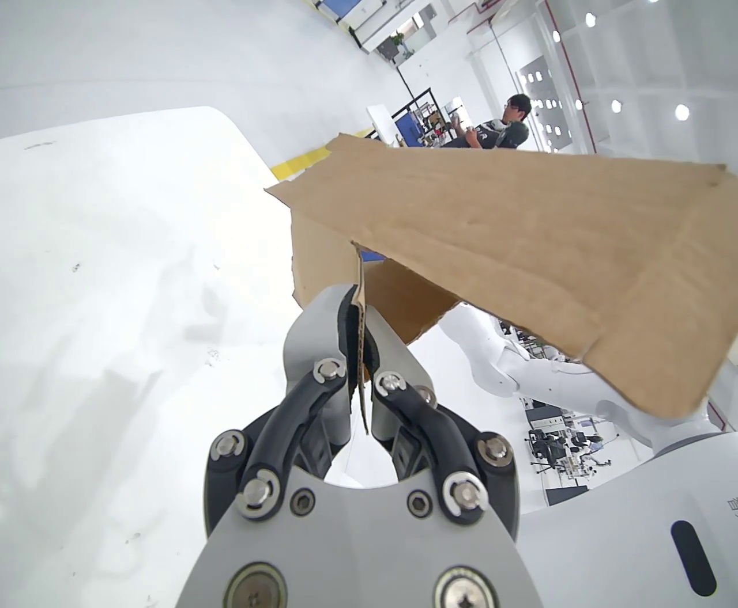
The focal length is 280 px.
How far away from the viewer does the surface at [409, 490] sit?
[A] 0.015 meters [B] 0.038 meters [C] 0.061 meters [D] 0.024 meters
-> C
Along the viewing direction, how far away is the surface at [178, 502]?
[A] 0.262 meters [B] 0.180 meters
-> A
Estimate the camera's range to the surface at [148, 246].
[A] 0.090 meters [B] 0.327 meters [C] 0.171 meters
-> B
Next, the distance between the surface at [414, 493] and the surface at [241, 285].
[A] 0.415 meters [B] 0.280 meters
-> A
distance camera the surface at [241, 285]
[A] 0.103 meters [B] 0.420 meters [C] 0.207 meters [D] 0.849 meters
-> B
